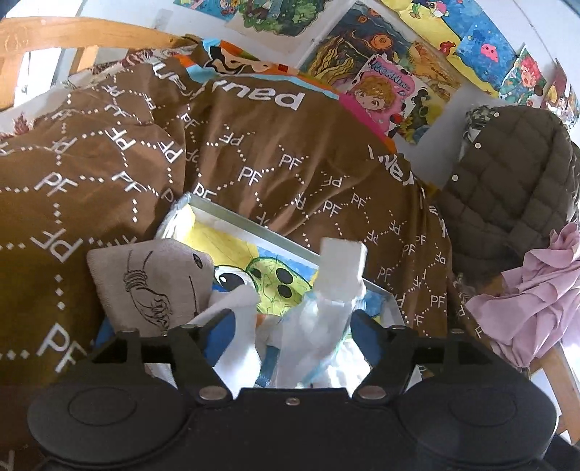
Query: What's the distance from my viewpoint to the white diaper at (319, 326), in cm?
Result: Somewhere near 14.9 centimetres.
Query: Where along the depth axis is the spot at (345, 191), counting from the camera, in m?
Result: The spot at (345, 191) sits about 0.477 metres away.
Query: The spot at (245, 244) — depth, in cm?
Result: About 34.1 centimetres.
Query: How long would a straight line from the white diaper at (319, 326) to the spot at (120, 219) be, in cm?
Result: Somewhere around 17.8 centimetres.
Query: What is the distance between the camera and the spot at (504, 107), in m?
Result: Close to 0.606 metres.
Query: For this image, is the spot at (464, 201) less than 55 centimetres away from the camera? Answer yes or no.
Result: no
